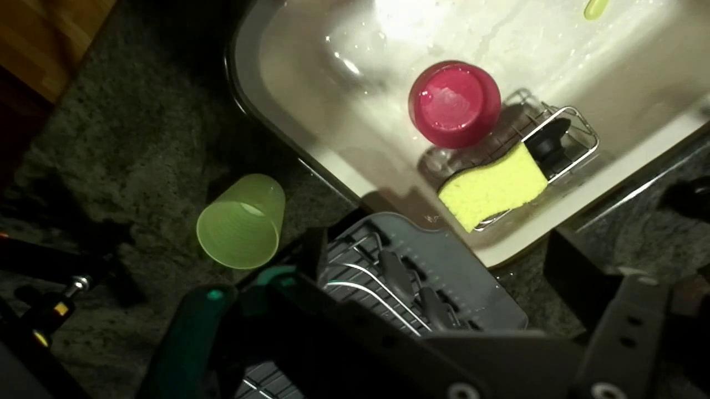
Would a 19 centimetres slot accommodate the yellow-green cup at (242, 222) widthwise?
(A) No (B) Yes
B
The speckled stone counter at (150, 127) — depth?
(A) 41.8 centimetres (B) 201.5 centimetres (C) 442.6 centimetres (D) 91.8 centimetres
A
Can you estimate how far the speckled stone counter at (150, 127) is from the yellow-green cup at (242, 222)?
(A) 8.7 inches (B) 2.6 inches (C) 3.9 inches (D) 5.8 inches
D
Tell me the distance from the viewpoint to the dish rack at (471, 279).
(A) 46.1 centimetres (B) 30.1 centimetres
A
